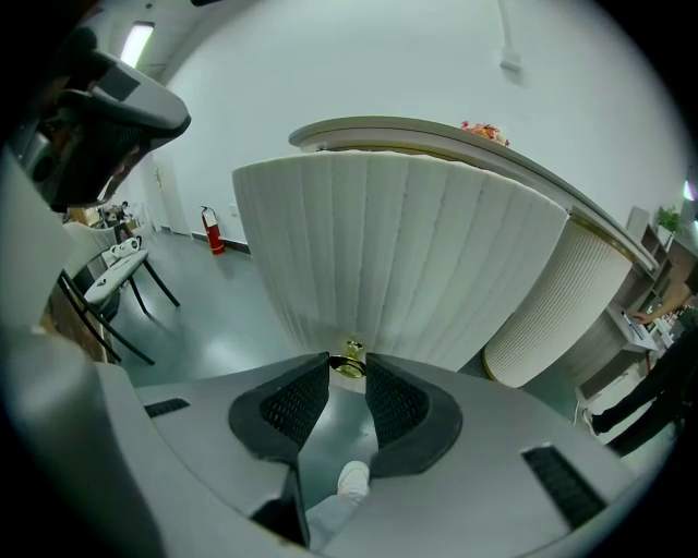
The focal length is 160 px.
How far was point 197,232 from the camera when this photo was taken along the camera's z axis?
1.709 m

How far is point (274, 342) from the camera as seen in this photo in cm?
74.2

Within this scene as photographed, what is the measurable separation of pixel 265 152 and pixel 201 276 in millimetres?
1127

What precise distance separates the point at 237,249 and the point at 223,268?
1.030 ft

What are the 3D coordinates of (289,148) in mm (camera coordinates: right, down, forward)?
(-333, -720, 769)

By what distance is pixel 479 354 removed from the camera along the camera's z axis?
658 millimetres

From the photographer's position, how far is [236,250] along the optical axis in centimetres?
149.6

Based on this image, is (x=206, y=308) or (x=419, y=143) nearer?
(x=419, y=143)

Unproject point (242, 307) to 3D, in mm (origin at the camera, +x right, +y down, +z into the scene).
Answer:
(-653, 200, 907)

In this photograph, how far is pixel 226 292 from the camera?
1002mm

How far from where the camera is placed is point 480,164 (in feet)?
0.557

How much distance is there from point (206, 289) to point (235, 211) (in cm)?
69.2

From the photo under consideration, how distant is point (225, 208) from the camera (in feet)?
4.080

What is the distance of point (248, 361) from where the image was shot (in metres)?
0.649

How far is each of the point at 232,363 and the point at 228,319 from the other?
298 mm

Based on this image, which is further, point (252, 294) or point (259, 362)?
point (252, 294)

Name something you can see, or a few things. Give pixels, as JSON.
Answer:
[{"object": "small brass knob", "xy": [350, 361]}]
